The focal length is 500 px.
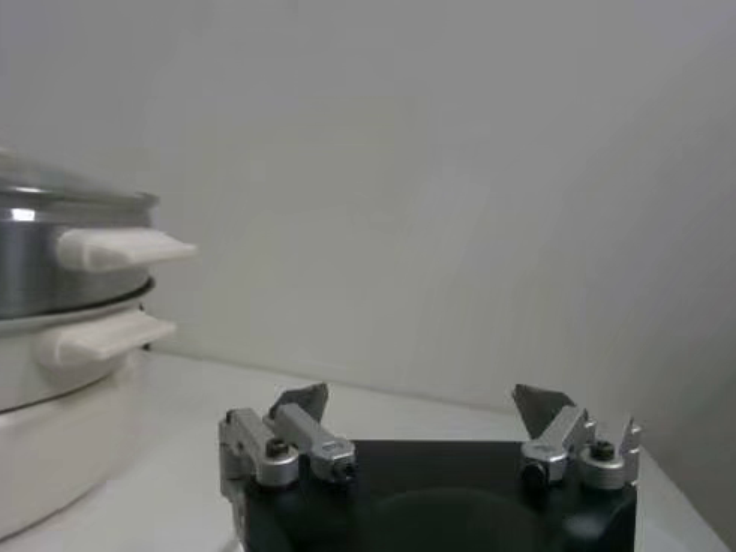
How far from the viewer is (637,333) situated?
1.882 ft

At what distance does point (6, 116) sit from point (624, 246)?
0.831m

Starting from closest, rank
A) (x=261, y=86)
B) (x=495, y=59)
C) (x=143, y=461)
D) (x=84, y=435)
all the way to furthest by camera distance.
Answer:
1. (x=84, y=435)
2. (x=143, y=461)
3. (x=495, y=59)
4. (x=261, y=86)

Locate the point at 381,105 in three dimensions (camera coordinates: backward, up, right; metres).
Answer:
(-0.604, 0.206, 0.017)

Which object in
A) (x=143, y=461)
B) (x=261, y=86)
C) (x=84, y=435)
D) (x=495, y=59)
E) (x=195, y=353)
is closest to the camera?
(x=84, y=435)

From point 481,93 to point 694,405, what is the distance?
1.485ft

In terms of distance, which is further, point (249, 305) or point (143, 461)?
point (249, 305)

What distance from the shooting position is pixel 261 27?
632mm

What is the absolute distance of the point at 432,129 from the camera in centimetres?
59.2

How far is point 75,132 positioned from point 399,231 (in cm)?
46.3

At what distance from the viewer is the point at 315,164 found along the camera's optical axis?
0.633m

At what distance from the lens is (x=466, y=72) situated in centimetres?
57.4

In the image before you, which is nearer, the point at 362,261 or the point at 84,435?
the point at 84,435

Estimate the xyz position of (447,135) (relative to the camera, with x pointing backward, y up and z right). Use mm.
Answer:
(-589, 167, 95)

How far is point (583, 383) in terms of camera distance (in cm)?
59.5

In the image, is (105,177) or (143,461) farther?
(105,177)

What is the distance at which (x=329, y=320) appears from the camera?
0.648 m

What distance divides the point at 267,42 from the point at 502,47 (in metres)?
0.290

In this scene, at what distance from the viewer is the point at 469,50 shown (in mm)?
569

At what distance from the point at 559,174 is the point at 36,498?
1.835 ft

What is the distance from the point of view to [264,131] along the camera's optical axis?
0.644 meters

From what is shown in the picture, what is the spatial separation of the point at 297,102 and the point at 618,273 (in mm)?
444

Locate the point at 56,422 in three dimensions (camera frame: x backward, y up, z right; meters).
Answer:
(-0.323, -0.092, -0.196)
